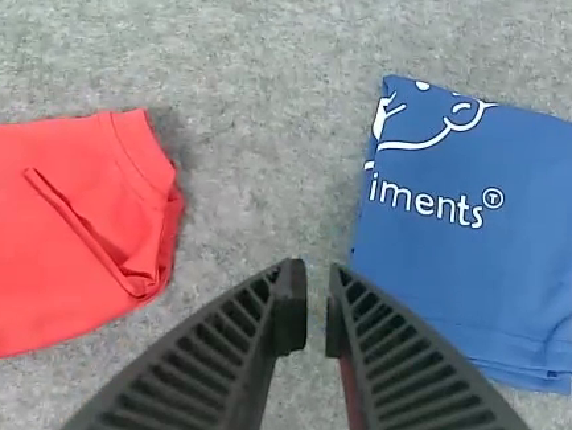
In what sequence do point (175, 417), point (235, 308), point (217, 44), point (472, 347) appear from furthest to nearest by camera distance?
point (217, 44) → point (472, 347) → point (235, 308) → point (175, 417)

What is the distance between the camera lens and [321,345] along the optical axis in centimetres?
34.2

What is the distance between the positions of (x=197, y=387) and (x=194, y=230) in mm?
260

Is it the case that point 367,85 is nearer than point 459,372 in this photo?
No

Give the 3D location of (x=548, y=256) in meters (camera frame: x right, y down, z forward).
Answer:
(0.156, 0.025, 0.343)

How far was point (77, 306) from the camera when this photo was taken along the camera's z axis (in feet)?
1.046

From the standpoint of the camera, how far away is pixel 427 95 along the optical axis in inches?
14.28

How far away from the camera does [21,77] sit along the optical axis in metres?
0.365

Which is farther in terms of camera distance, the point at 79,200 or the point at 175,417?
the point at 79,200

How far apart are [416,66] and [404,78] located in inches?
1.09

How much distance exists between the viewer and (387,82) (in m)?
0.373

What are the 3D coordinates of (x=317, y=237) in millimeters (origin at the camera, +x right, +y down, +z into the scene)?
(19, 13, 357)

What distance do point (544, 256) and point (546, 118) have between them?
0.090 metres

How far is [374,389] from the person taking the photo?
0.314 feet

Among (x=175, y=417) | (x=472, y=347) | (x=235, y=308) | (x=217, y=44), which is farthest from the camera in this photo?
(x=217, y=44)

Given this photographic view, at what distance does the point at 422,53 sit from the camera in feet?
1.297

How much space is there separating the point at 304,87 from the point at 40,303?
19.4cm

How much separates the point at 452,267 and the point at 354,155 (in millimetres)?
93

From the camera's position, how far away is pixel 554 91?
0.399 m

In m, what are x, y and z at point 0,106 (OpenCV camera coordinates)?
(-0.163, -0.063, 0.360)

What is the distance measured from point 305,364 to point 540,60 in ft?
0.870

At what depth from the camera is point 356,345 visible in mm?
106

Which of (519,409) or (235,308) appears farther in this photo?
(519,409)
